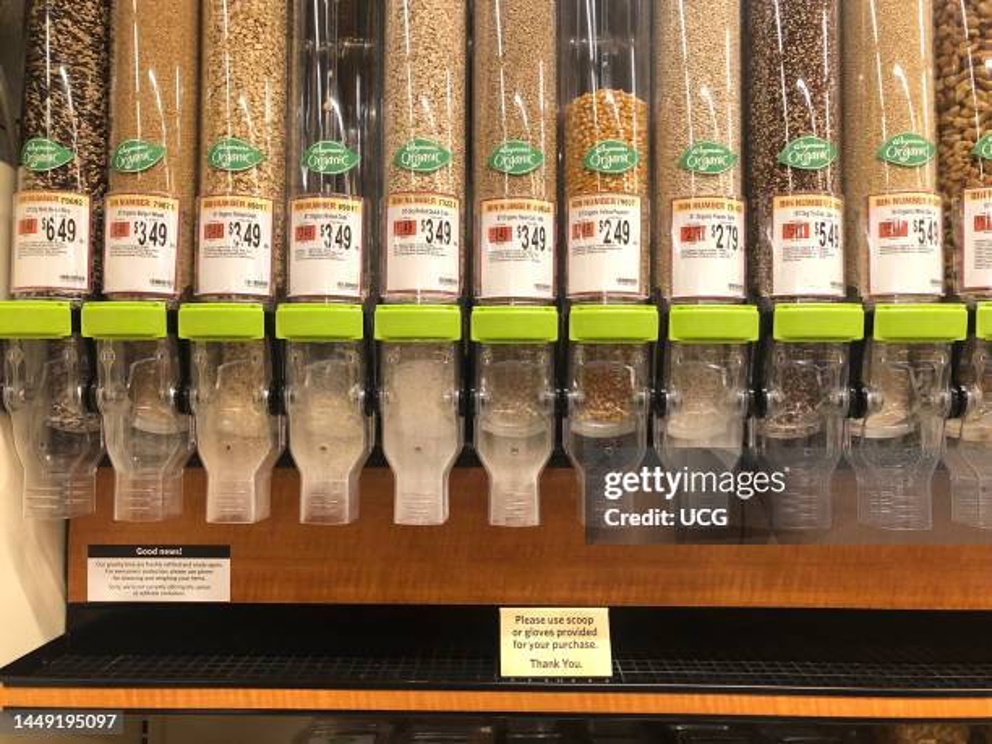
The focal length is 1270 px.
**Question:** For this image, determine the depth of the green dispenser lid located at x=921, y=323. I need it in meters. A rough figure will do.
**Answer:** About 1.5 m.

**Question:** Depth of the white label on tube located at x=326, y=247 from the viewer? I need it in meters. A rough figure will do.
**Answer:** About 1.5 m.

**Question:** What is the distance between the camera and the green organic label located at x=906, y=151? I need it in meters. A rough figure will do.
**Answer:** About 1.5 m.

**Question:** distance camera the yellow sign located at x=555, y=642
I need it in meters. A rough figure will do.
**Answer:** About 1.7 m.

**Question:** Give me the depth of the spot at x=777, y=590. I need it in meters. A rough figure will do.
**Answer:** About 1.8 m.

